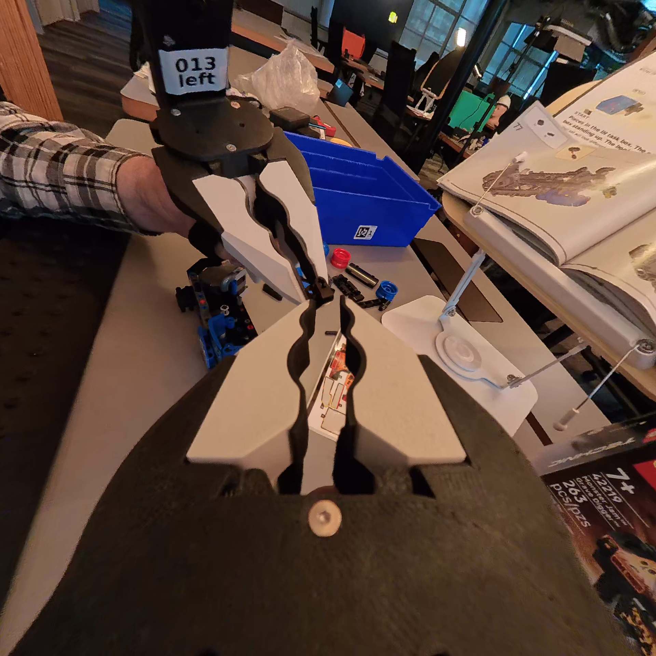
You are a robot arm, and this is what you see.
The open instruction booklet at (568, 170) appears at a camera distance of 285 mm.
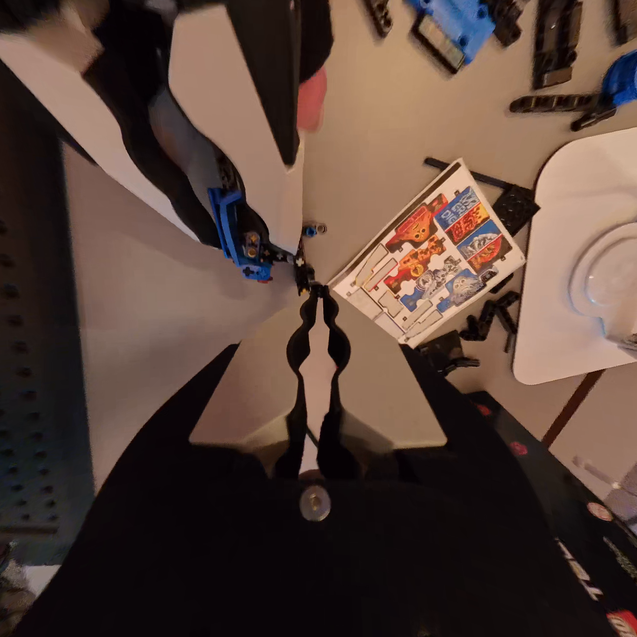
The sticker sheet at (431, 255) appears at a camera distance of 224 mm.
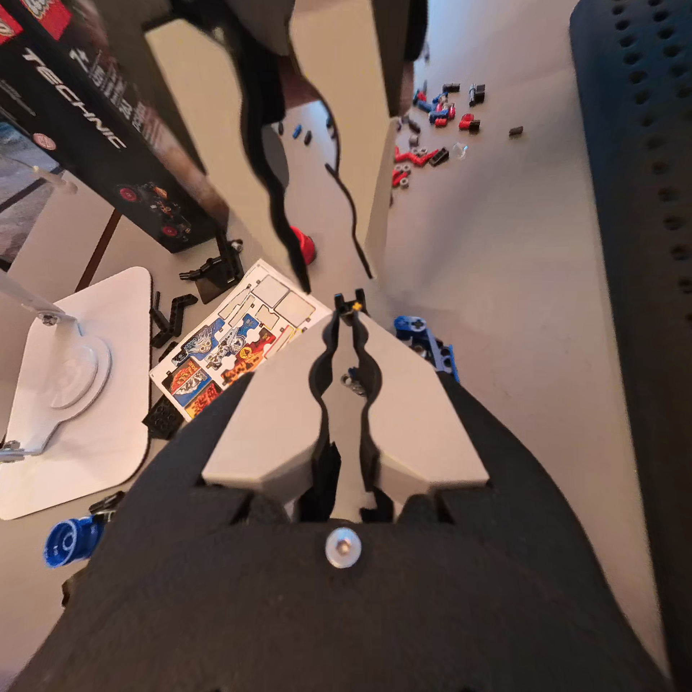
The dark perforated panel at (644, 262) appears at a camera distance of 174 mm.
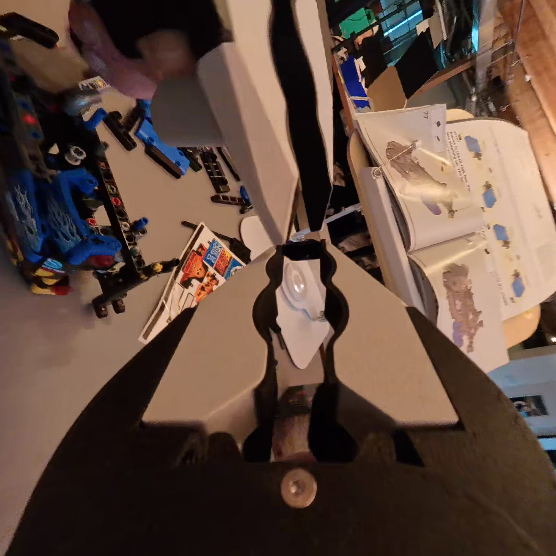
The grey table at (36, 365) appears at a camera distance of 188 mm.
